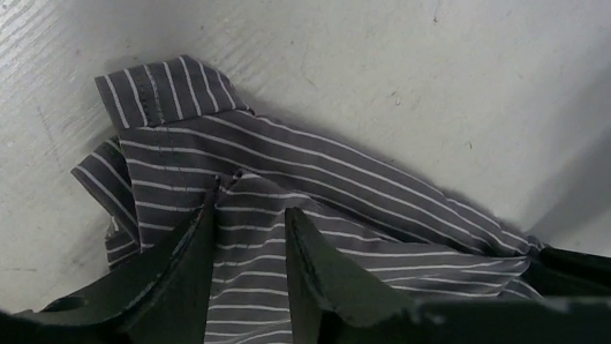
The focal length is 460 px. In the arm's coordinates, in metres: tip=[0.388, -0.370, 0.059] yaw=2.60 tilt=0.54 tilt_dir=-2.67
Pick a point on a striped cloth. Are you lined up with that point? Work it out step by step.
Striped cloth: at (188, 131)
Where the gripper would land: (232, 178)
Offset right in the image ~ -0.015 m
Offset up in the image ~ 0.020 m
Image right, in the arm's axes = (cos(yaw), sin(yaw)) = (cos(2.60), sin(2.60)) = (-0.857, 0.516)
Image up, in the arm's axes = (-sin(yaw), cos(yaw)) = (-0.516, -0.857)
Move = offset right * image right + offset up * image up = -0.015 * (-0.857, 0.516) + 0.020 * (-0.516, -0.857) = (0.003, -0.025) m
Target = tip + move = (0.388, -0.370) + (0.003, -0.025) = (0.391, -0.395) m
Distance to move = sqrt(0.003**2 + (-0.025)**2) = 0.025 m
Lined up (within 0.02 m)? 0.025 >= 0.02, so no
